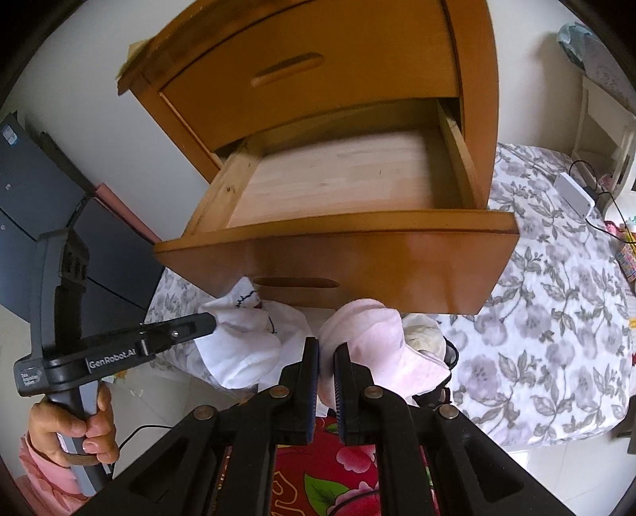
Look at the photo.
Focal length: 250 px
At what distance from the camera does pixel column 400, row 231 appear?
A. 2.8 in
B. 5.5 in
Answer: B
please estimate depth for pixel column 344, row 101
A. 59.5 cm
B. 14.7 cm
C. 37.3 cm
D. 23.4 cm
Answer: D
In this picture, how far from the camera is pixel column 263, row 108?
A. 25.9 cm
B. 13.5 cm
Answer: A
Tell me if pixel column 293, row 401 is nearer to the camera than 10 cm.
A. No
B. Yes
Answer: B
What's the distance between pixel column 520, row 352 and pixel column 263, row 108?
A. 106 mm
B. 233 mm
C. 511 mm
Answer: C
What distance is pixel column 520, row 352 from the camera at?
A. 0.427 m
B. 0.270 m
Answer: B
